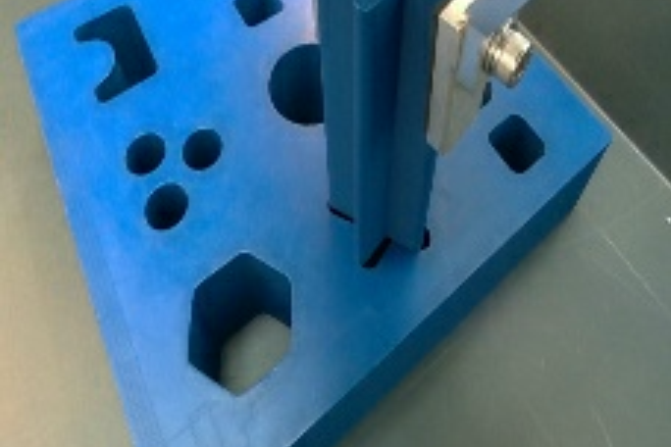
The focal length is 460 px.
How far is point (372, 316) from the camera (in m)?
0.181
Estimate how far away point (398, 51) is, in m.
0.123
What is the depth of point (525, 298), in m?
0.240
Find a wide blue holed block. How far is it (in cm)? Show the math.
Location: (178, 92)
Edge pixels: (64, 3), (414, 361)
Size in the image = sqrt((414 - 64)**2 + (361 - 3)**2) = 501 px
Actual size ~ 23.9 cm
Distance = focal length * actual size / size in the image = 460 * 23.9 / 501 = 21.9 cm
